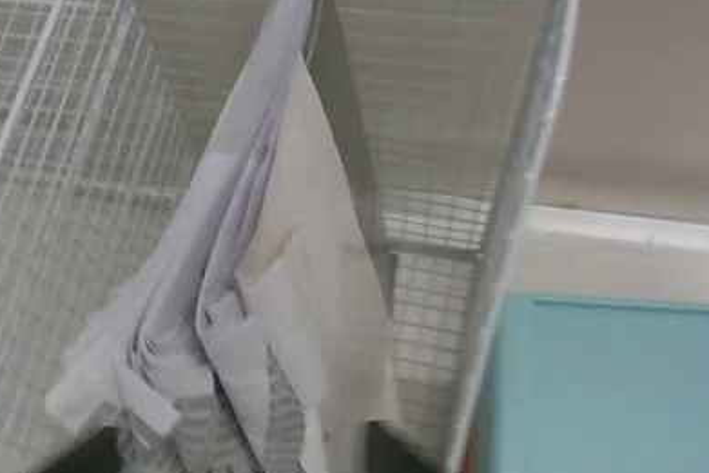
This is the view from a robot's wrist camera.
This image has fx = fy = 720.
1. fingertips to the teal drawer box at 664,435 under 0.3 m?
Yes
